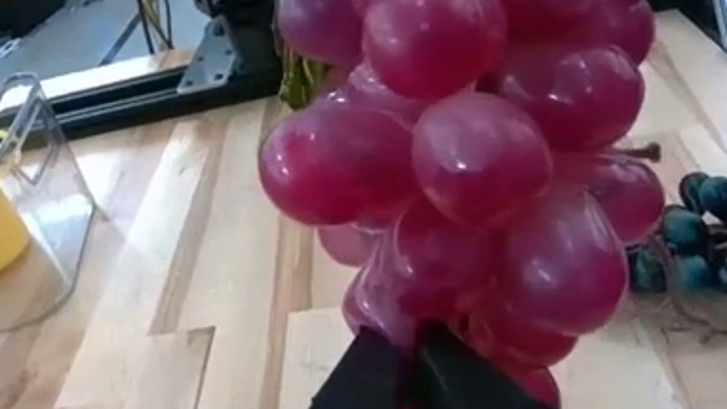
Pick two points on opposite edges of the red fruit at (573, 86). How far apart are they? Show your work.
Physical size: about 2.2 cm
Opposite edges: (527, 42), (623, 134)
Apparent size = sqrt((623 - 527)^2 + (134 - 42)^2) = 133 px
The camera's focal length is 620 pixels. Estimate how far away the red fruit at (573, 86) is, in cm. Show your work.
Depth = focal length * physical size / apparent size = 620 * 2.2 / 133 = 10.3 cm
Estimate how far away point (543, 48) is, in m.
0.10
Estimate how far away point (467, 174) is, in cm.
9.2
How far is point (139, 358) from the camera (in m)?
0.35
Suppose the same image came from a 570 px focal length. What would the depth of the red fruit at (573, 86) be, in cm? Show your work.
Depth = focal length * physical size / apparent size = 570 * 2.2 / 133 = 9.4 cm
